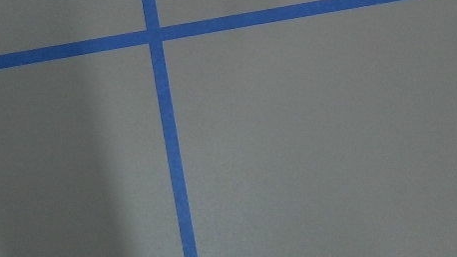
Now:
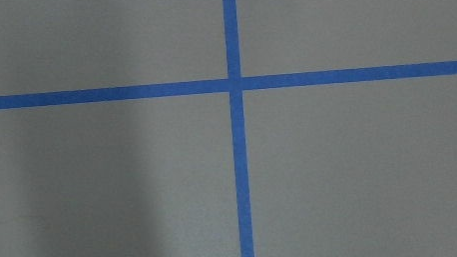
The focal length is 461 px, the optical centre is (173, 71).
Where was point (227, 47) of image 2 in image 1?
out of view
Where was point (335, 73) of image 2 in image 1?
[255, 15]
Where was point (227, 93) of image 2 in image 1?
[146, 45]
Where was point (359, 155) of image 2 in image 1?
[286, 96]
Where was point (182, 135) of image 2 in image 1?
[105, 92]
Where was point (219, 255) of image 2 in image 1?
[153, 210]
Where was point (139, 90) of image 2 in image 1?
[56, 50]
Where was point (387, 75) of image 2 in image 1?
[308, 12]
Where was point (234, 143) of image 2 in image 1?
[159, 95]
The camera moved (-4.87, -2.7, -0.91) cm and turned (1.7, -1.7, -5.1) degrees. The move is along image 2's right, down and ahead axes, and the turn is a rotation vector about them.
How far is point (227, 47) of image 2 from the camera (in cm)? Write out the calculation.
Match in image 1: out of view, so can't triangulate
Depth ≈ 34.8 cm
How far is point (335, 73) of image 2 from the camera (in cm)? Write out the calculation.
Match in image 1: (255, 15)
Lens distortion: small
With the camera's turn undone = (255, 15) rotated by (-1.7, 1.7, 5.1) degrees = (273, 37)
Parallax in x = 273 - 335 = -62 px
Pixels from centre = 273 - 173 = 100 px
Depth = (focal length × move right - pixels from centre × move ahead) / parallax = (461 × (-4.87) - 100 × (-0.91)) / (-62) = (-2245.07 - (-91)) / (-62) = -2154.07 / (-62) = 34.7 cm
